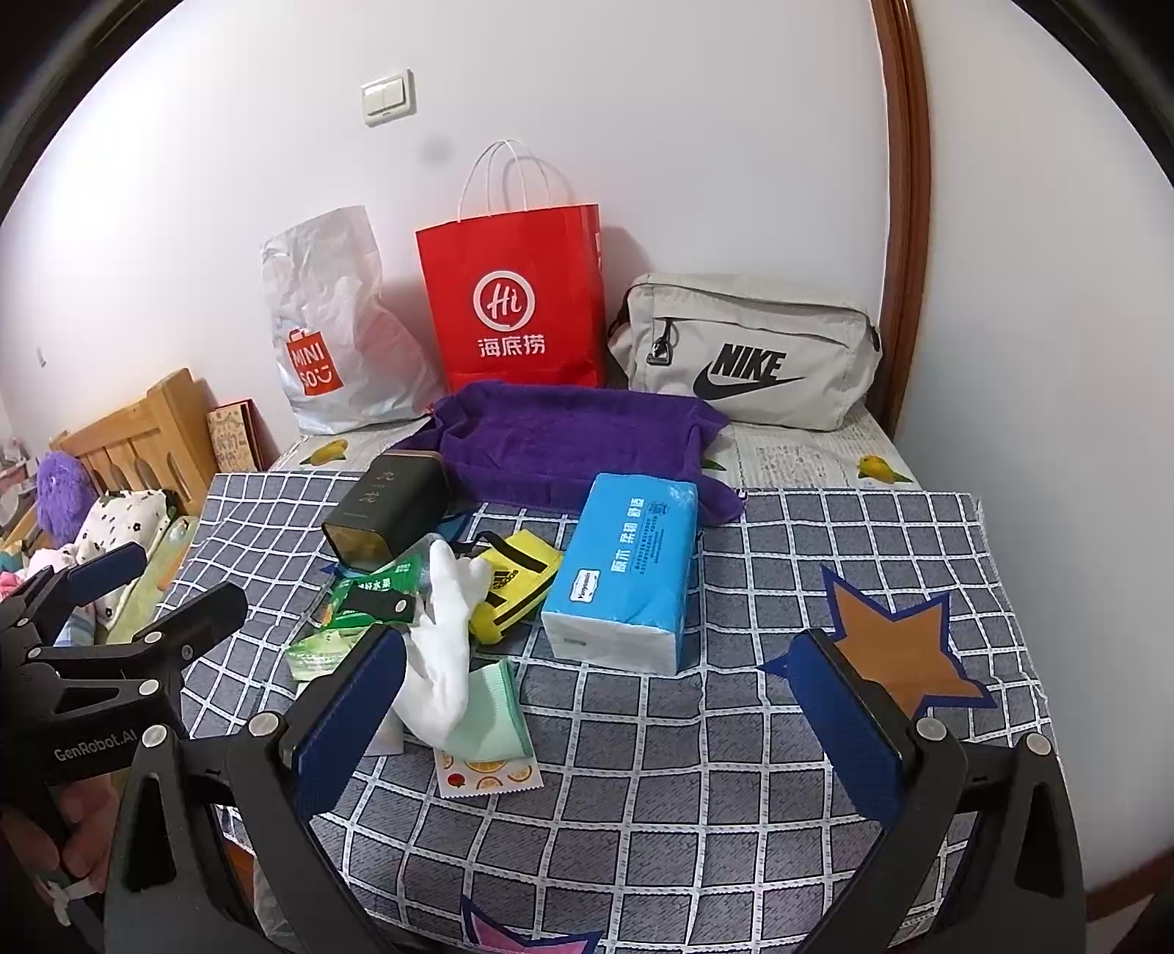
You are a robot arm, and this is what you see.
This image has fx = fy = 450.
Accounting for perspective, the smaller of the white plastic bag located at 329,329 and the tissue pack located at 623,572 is the tissue pack.
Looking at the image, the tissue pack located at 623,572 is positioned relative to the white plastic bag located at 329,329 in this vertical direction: down.
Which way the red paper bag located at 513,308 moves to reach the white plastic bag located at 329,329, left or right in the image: left.
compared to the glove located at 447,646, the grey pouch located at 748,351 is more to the right in this shot.
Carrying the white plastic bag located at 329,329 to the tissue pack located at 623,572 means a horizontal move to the right in the frame.
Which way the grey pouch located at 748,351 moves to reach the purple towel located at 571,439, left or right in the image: left.
